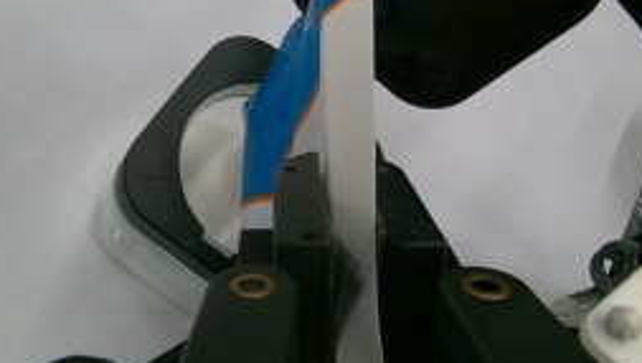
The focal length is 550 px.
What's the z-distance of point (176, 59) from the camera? 25.5 cm.
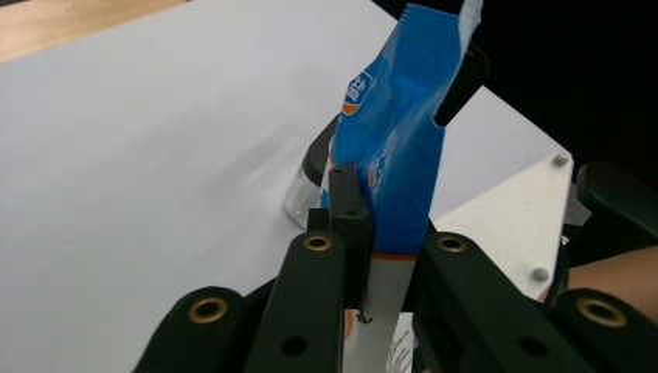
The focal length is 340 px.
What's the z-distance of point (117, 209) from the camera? 25.1 cm.
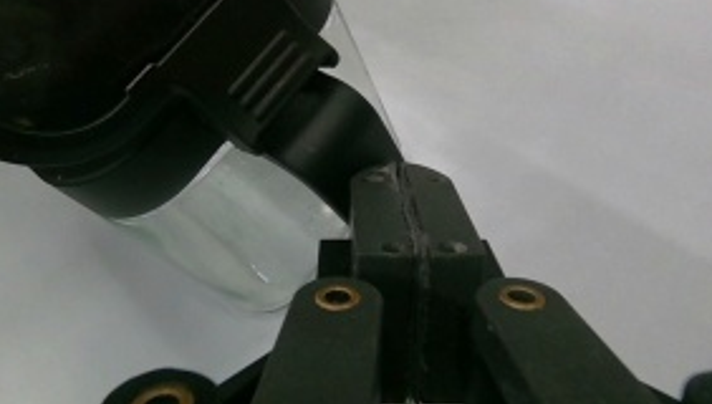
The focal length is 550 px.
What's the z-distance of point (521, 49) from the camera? 18.2 cm.
